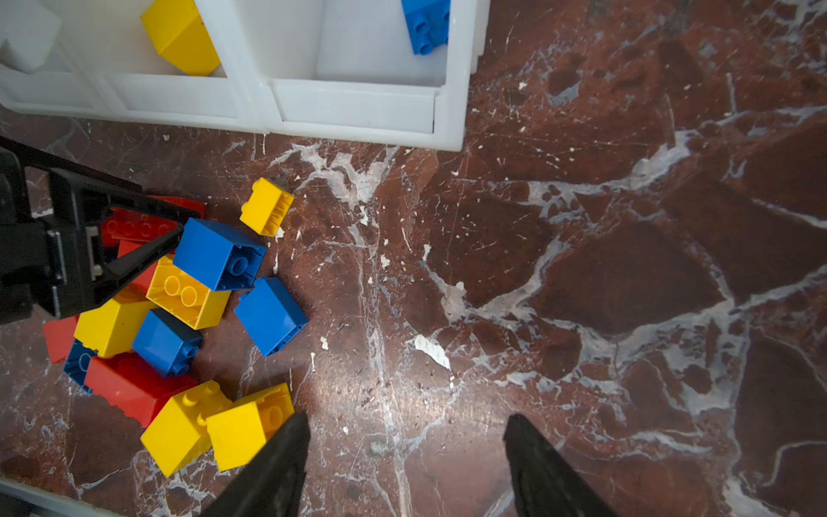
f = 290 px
Q: If the gripper pushed the blue lego at x=219, y=255 sideways away from itself, which way would the blue lego at x=219, y=255 slide, left or right, from the camera's view?
A: Left.
Q: After spinning the image a half circle, would the blue lego at x=219, y=255 lie left or right of centre?
A: Right.
